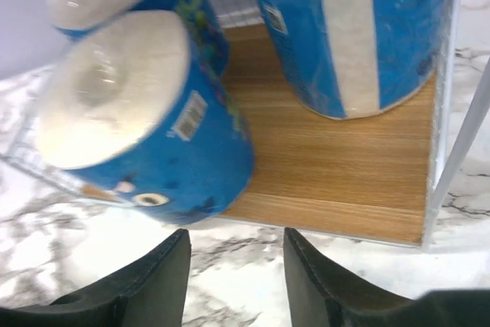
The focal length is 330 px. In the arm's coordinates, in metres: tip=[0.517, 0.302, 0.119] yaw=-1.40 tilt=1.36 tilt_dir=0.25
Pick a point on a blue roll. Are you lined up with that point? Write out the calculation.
Blue roll: at (78, 10)
Spot straight below the gripper: (292, 280)
Error right in the image ≈ -0.106 m
Error up in the image ≈ 0.173 m
Image right, in the arm's axes = (cos(yaw), sin(yaw)) = (cos(-1.40), sin(-1.40)) = (0.170, -0.985)
Image up, in the arm's axes = (-sin(yaw), cos(yaw)) = (0.985, 0.170)
Move = error right × image right + error up × image up = -0.106 × (0.170, -0.985) + 0.173 × (0.985, 0.170) = (0.152, 0.134) m
Goal = tip + move = (0.517, 0.302) + (0.152, 0.134) = (0.669, 0.436) m
Distance to move = √(0.152² + 0.134²) = 0.203 m
Lined up (within 0.02 m)? 0.203 ≥ 0.02, so no
